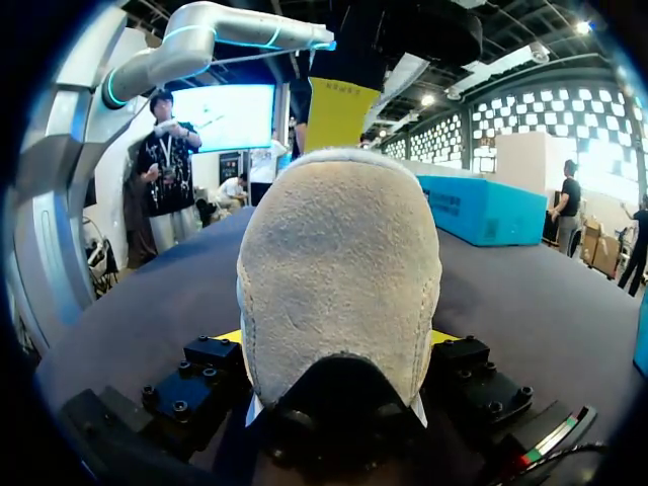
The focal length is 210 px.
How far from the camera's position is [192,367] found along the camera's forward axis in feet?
0.200

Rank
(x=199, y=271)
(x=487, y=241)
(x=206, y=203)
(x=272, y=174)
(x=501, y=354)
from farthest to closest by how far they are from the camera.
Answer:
(x=206, y=203) → (x=272, y=174) → (x=487, y=241) → (x=199, y=271) → (x=501, y=354)

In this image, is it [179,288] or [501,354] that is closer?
[501,354]

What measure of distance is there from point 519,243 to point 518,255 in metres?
0.110

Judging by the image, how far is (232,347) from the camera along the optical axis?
0.248 ft

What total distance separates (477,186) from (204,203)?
372.5 cm

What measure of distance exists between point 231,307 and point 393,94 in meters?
5.349

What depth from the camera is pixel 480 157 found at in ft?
14.171

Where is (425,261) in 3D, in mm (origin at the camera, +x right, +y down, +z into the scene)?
(28, 4, 63)

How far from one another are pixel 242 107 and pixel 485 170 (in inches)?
216.61

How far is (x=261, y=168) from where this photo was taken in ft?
8.633

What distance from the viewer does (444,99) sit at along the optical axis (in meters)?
4.094

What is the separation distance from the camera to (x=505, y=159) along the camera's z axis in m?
3.600

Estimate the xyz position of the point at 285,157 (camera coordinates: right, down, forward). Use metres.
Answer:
(-0.776, -1.341, 2.852)

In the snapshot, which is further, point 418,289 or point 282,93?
point 282,93

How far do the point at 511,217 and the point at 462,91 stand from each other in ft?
18.361

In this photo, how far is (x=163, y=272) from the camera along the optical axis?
24.2 centimetres

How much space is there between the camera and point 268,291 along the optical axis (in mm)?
58

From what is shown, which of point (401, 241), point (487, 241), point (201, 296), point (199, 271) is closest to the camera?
point (401, 241)

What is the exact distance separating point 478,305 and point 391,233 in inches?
7.86

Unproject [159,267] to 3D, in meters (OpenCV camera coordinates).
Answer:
(-0.291, 0.031, 0.256)

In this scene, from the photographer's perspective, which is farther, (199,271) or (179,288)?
(199,271)

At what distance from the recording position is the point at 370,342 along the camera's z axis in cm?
5.7
